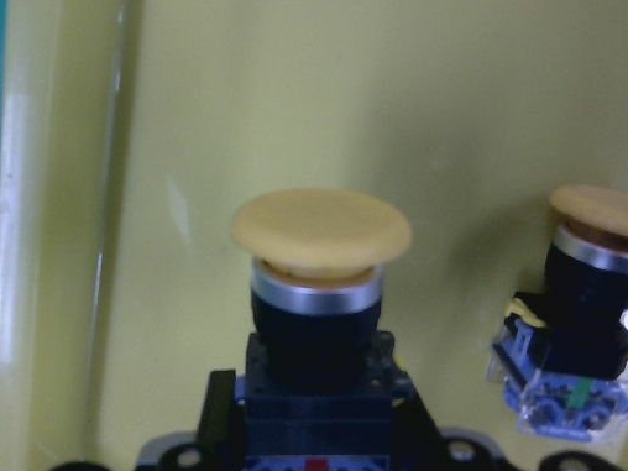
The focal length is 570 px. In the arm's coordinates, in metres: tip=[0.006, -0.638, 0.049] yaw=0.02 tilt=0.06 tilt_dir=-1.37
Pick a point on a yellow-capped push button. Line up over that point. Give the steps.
Yellow-capped push button: at (318, 234)
Spot straight below the gripper: (306, 403)
Offset right in the picture ≈ 0.002 m
Offset up in the picture ≈ 0.052 m
Picture right, in the arm's axes = (cos(yaw), sin(yaw)) = (cos(0.02), sin(0.02)) = (1.000, 0.020)
Picture up, in the arm's axes = (-sin(yaw), cos(yaw)) = (-0.020, 1.000)
Move = offset right * picture right + offset up * picture up = 0.002 * (1.000, 0.020) + 0.052 * (-0.020, 1.000) = (0.001, 0.052) m
New position = tip + move = (0.006, -0.638) + (0.001, 0.052) = (0.007, -0.586) m
Distance to move = sqrt(0.001^2 + 0.052^2) = 0.052 m
Lined up before the move (within 0.02 m)? 0.052 >= 0.02, so no
